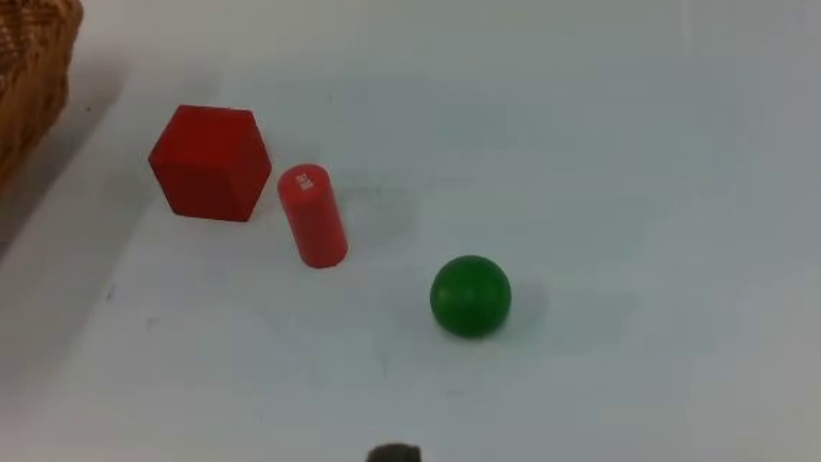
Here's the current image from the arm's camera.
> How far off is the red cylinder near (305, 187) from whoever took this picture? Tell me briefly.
The red cylinder near (305, 187) is at a depth of 47.3 cm.
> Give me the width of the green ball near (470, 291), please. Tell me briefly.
From the image, the width of the green ball near (470, 291) is estimated at 4.2 cm.
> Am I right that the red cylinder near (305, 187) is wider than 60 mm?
No
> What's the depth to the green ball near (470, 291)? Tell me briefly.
The green ball near (470, 291) lies at roughly 45.3 cm from the camera.
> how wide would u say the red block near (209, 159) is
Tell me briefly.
The estimated width of the red block near (209, 159) is 7.6 cm.
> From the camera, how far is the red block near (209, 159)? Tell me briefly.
Along the camera's viewing axis, the red block near (209, 159) is 50.8 cm out.
